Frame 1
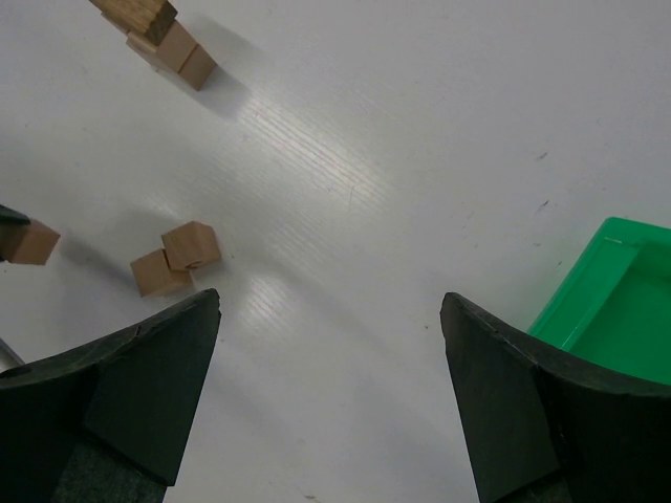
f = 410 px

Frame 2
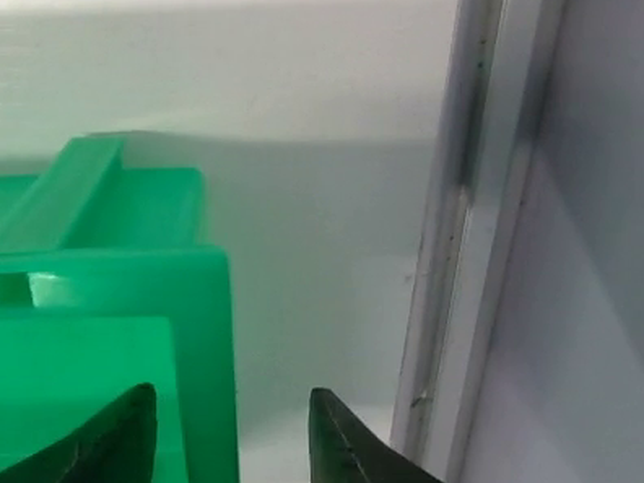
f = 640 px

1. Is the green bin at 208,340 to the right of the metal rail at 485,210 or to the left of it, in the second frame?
left
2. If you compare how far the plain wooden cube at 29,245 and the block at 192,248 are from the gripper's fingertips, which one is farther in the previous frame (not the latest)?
the plain wooden cube
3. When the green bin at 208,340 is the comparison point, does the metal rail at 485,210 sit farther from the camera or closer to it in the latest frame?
farther
